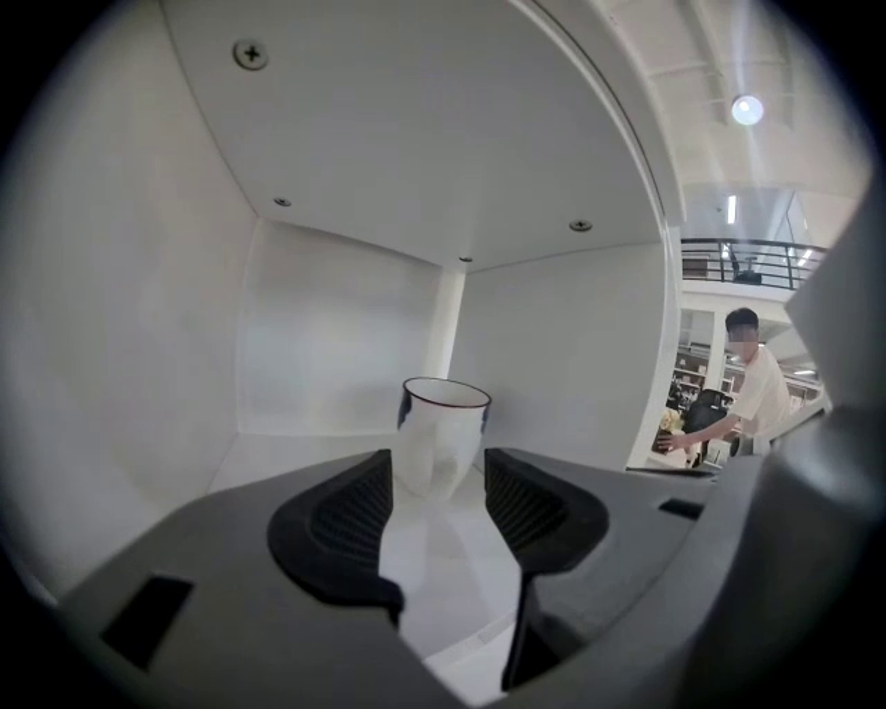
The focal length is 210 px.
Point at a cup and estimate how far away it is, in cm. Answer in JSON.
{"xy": [443, 442], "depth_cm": 14.9}
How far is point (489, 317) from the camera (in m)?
0.229
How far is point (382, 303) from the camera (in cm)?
24.5
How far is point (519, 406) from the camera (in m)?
0.182
